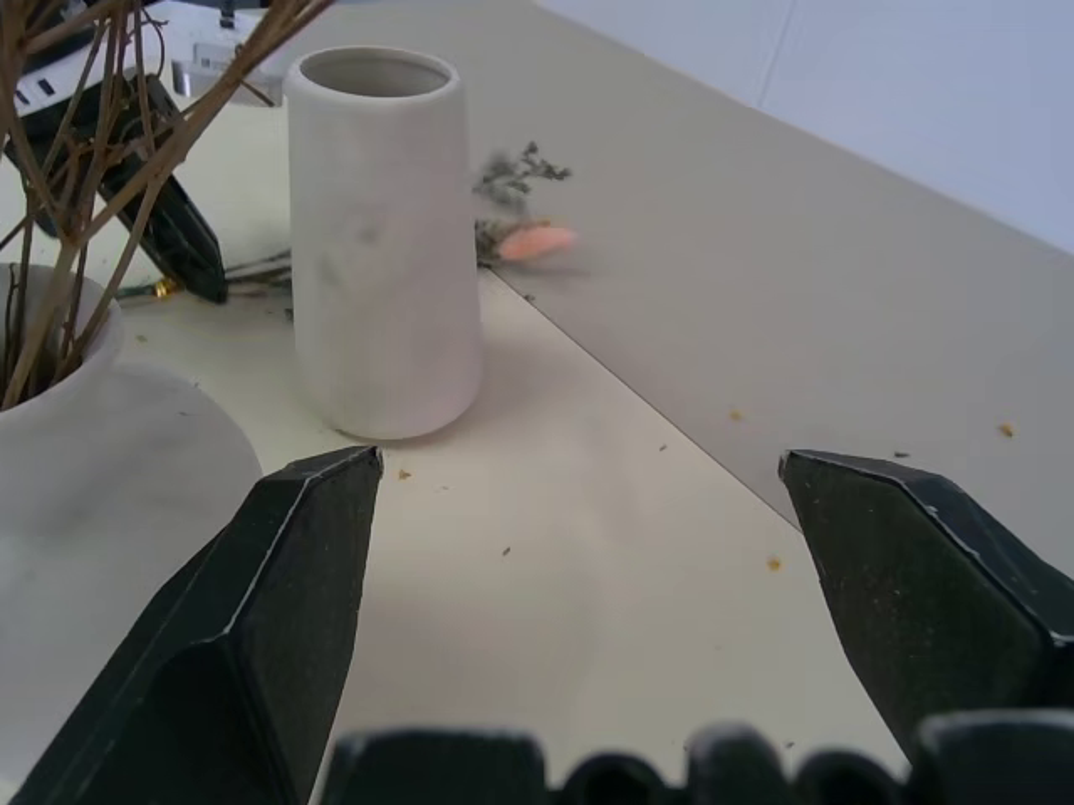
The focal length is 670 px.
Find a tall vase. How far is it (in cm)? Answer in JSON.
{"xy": [381, 213], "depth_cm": 22.0}
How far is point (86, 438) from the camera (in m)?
0.12
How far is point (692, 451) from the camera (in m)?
0.31
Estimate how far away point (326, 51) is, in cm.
22.5
